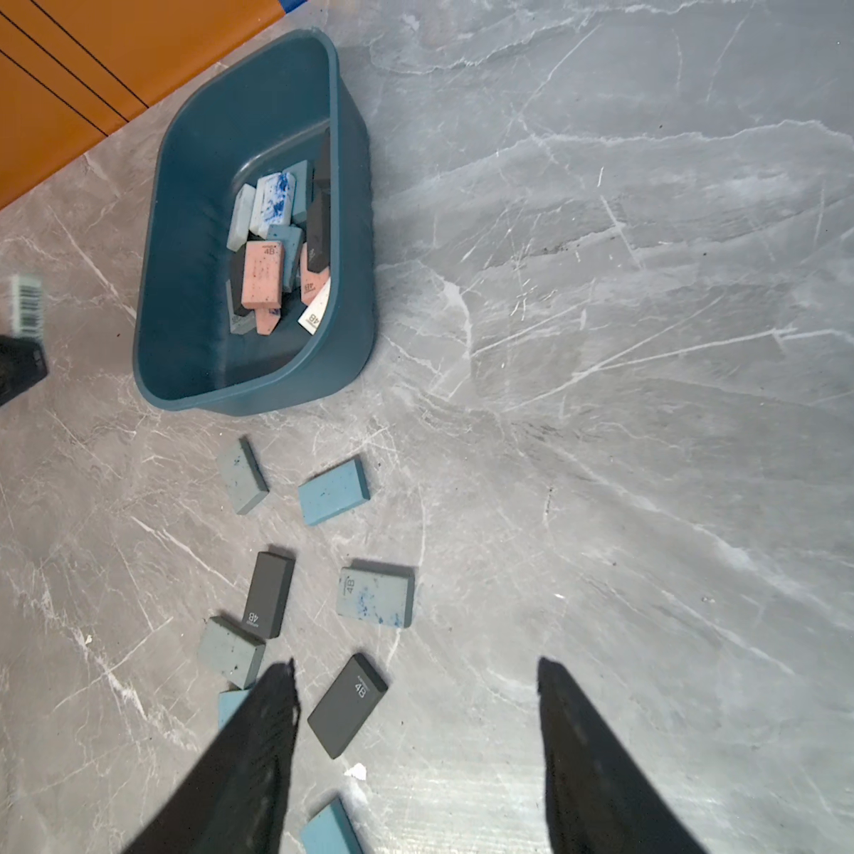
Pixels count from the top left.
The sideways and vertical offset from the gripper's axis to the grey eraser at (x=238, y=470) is 13 cm to the left and 9 cm down.
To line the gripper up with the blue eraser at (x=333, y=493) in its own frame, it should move 5 cm to the left and 8 cm down.
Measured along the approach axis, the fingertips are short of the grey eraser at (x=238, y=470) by 22 cm.
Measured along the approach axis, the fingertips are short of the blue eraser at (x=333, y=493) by 18 cm.
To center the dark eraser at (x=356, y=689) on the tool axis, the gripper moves 3 cm to the left and 15 cm down.
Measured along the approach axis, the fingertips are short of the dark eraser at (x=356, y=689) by 11 cm.
